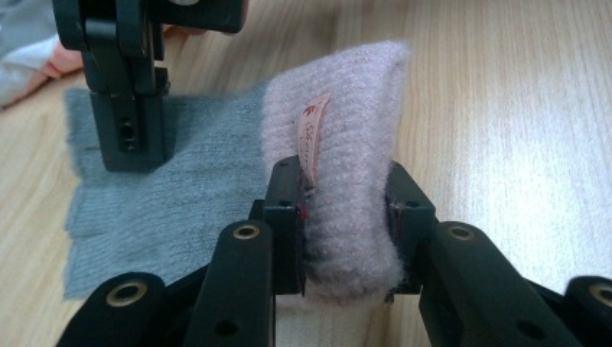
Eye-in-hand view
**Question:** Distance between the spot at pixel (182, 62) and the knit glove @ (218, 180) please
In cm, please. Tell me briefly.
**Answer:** Best guess: 10.6 cm.

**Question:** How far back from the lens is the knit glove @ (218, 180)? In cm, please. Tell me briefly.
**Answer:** Its depth is about 12.8 cm.

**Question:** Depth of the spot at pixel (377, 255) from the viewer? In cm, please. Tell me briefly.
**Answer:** Somewhere near 8.0 cm.

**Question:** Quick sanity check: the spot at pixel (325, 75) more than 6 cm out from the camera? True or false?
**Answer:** True

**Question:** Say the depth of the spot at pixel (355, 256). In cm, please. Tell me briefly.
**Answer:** Estimated at 8.0 cm.

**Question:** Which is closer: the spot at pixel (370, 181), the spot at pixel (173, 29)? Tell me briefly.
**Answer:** Closer: the spot at pixel (370, 181)

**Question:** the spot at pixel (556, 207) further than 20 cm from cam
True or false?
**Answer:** False

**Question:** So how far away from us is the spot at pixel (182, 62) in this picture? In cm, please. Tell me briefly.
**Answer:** Approximately 19.5 cm.

